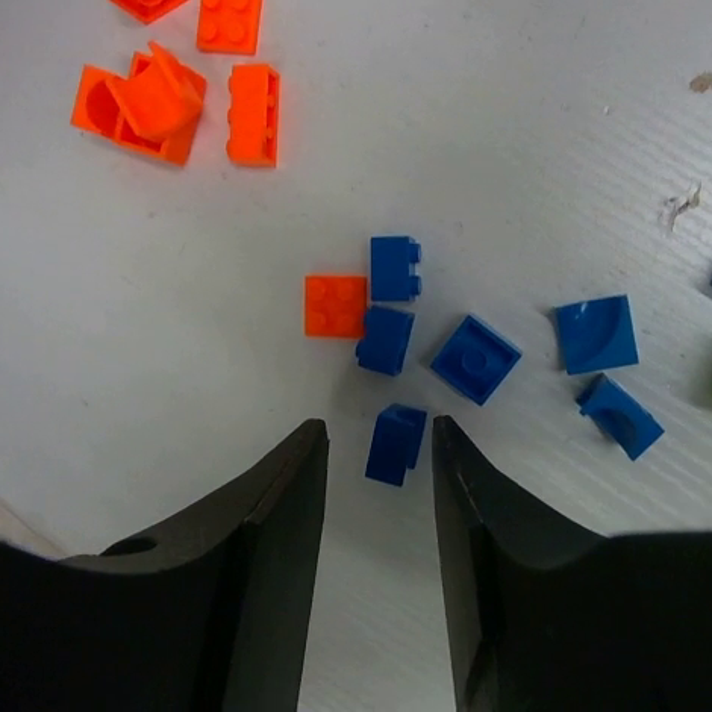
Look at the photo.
In the real world, how wide is the blue brick located at (597, 340)? Reply in plain English.
Answer:
The span of the blue brick located at (597, 340) from edge to edge is 0.016 m.
Looking at the blue lego located at (476, 359), how wide is it? Reply in plain English.
Answer:
Width-wise, the blue lego located at (476, 359) comes in at 0.016 m.
Give me the width of the orange brick located at (334, 296), please. Reply in plain English.
Answer:
The orange brick located at (334, 296) measures 0.016 m across.
Distance of the blue brick located at (597, 340) relative to the blue lego located at (476, 359)? Reply in plain English.
Answer:
The straight-line distance between the blue lego located at (476, 359) and the blue brick located at (597, 340) is 0.028 m.
What's the z-distance of the blue brick located at (597, 340) from the camera? Reply in plain English.
Answer:
The camera sees the blue brick located at (597, 340) at a depth of 0.137 m.
